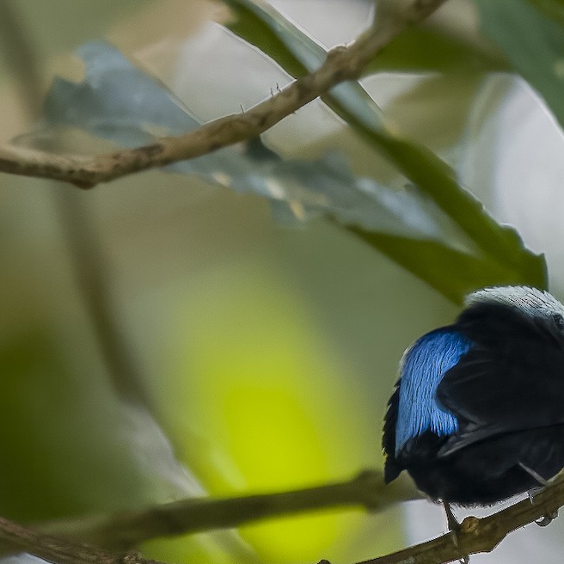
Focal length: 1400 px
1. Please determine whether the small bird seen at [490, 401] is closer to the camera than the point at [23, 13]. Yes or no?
Yes.
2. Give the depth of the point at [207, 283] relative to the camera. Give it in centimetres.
49.9 centimetres from the camera.
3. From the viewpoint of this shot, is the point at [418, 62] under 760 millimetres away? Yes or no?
Yes.
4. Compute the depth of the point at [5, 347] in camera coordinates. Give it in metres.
0.467 metres from the camera.
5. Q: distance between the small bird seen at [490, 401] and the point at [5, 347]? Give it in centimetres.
19.9 centimetres
